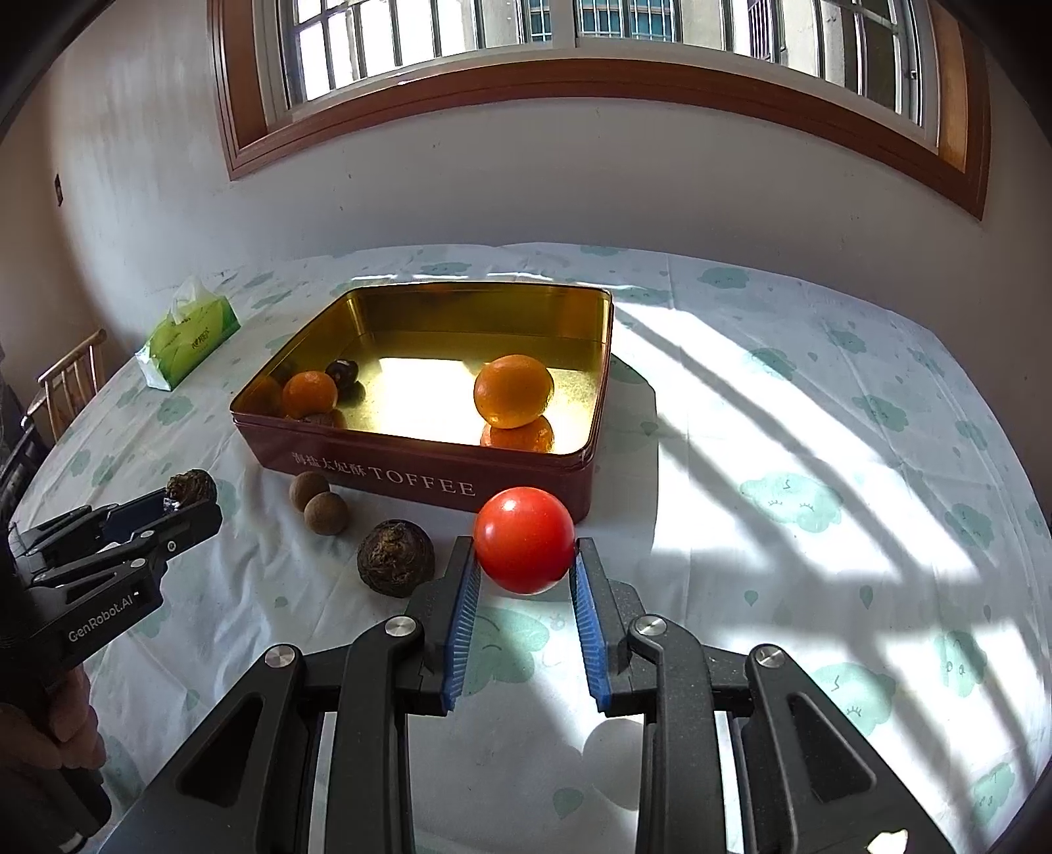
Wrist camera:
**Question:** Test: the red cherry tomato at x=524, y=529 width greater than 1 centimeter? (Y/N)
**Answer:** Y

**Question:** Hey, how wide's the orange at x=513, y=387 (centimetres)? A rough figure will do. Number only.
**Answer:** 4

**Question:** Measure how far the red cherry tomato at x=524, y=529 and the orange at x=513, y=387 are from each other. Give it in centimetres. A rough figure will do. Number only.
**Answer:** 10

